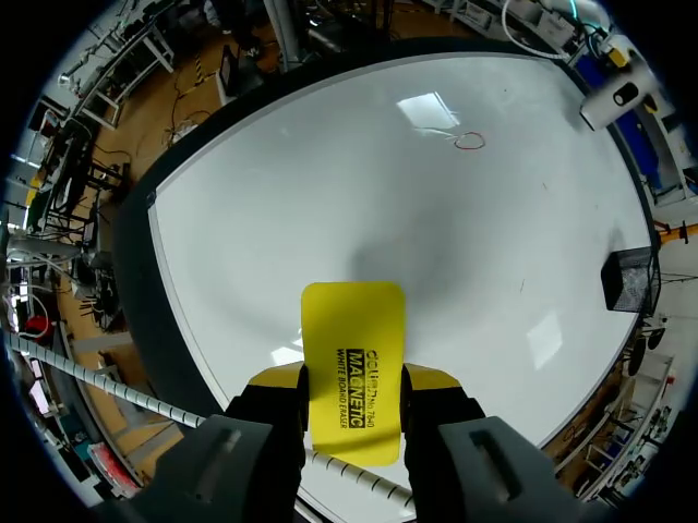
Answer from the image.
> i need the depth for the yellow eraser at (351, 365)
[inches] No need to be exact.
4 in.
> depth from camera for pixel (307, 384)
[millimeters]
93 mm.
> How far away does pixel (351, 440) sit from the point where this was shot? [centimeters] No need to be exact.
9 cm.
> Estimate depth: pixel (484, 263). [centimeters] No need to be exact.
19 cm.
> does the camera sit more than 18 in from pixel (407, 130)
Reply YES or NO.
NO.
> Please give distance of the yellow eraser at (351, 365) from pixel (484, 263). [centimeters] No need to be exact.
16 cm.
